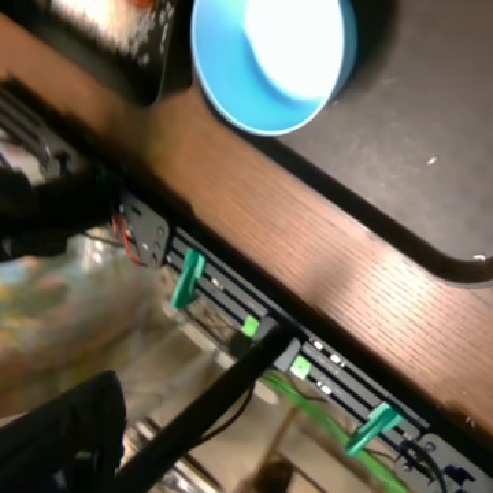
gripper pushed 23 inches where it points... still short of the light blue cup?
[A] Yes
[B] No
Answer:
[B]
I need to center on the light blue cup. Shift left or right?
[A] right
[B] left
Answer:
[B]
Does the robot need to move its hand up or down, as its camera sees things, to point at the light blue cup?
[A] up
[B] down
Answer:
[A]
